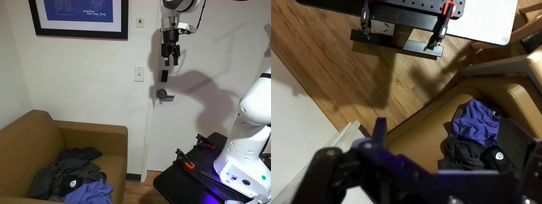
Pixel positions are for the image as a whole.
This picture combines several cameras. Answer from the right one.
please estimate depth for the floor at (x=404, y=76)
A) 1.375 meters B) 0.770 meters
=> A
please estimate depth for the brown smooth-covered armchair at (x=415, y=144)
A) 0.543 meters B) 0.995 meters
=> B
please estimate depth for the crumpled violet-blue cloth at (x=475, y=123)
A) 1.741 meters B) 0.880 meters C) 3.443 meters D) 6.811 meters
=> B
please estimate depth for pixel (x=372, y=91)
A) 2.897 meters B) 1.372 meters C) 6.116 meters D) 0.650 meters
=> B
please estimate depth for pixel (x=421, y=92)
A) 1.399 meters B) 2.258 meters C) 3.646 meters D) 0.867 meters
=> A
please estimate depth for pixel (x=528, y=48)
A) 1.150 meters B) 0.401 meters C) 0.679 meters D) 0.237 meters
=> A
